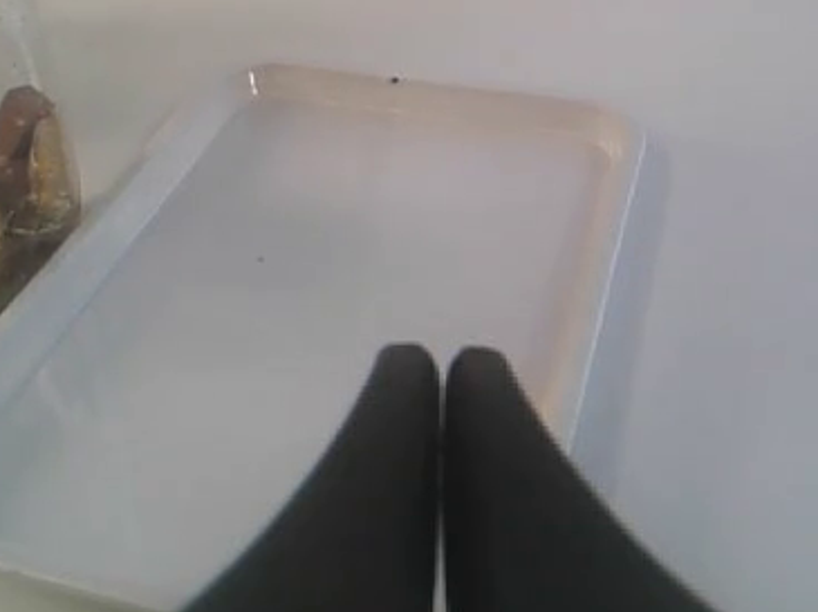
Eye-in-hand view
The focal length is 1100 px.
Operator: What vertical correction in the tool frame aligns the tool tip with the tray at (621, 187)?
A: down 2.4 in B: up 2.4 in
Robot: A
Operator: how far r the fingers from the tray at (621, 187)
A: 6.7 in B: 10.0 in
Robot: B
